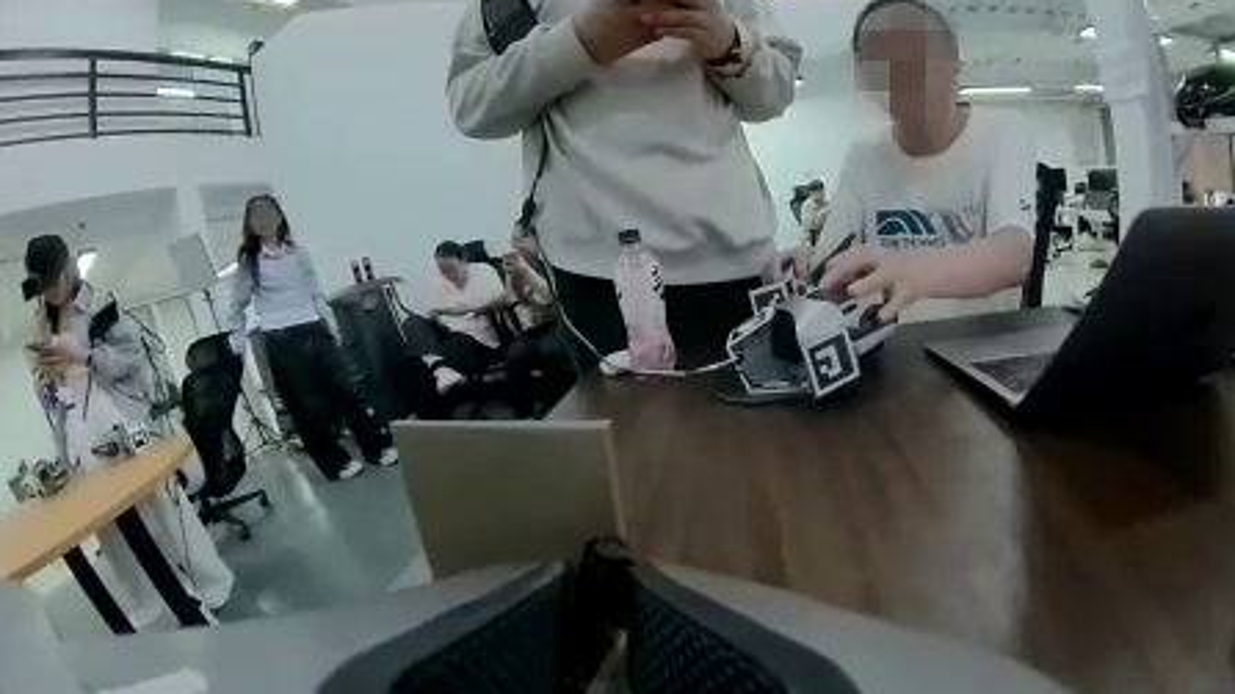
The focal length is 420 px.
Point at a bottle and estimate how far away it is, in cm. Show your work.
Location: (642, 299)
Edge pixels: (629, 229), (654, 371)
Apparent size = √((654 − 629)² + (371 − 229)²) = 144 px
True size ≈ 20.2 cm
Depth = focal length × true size / apparent size = 420 × 20.2 / 144 = 58.9 cm
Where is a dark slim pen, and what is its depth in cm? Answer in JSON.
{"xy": [595, 606], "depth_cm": 10.5}
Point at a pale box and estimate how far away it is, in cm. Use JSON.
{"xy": [501, 490], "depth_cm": 12.0}
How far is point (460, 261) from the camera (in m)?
2.48
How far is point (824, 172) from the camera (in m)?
3.91
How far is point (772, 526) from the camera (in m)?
0.27
